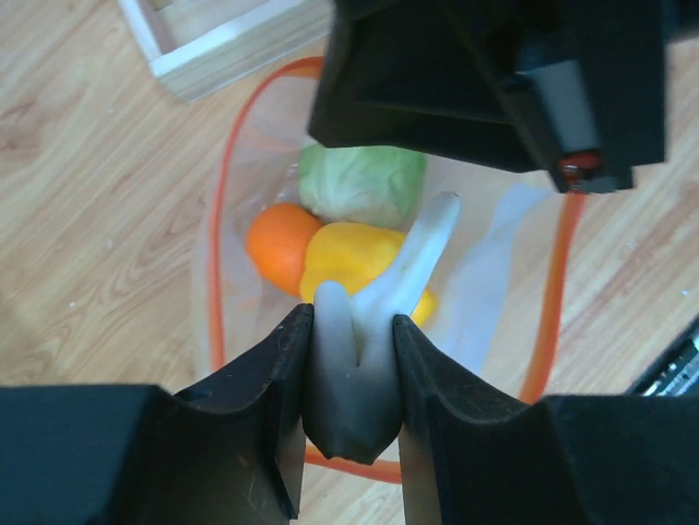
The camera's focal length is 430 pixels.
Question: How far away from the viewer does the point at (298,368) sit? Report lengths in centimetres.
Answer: 9.2 centimetres

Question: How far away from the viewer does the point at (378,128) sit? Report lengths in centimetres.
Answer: 13.0 centimetres

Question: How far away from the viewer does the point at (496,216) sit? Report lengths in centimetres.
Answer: 36.0 centimetres

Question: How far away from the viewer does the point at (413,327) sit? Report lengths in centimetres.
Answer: 12.5 centimetres

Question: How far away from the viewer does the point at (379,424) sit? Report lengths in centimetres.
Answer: 10.8 centimetres

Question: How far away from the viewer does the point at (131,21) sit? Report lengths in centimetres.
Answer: 34.3 centimetres

